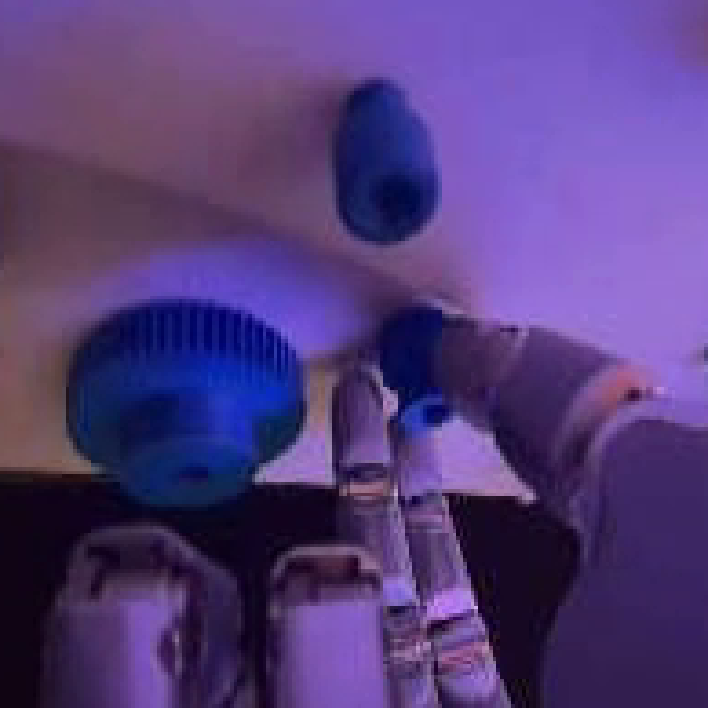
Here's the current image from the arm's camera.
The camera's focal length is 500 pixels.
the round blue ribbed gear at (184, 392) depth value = 12 centimetres
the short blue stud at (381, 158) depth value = 6 centimetres
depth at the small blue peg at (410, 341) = 13 centimetres
